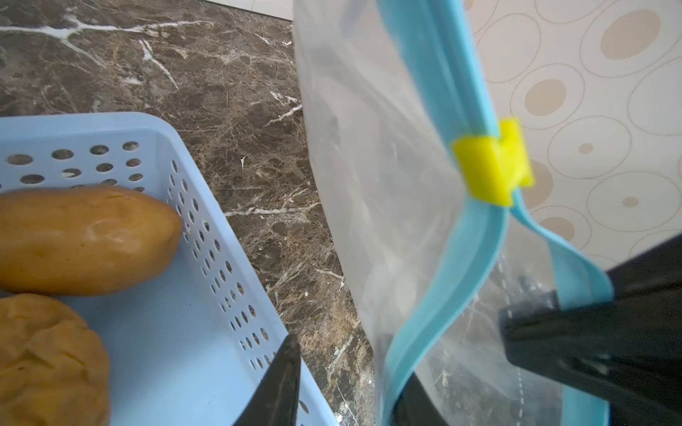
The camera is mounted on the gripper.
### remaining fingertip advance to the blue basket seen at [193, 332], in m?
0.058 m

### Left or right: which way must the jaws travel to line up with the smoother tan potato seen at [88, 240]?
left

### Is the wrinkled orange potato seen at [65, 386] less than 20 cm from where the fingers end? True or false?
true

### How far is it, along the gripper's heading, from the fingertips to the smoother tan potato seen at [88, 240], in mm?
46 mm

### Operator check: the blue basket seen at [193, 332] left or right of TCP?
left

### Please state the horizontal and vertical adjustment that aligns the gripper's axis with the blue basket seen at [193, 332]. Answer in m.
left 0.107 m, down 0.066 m

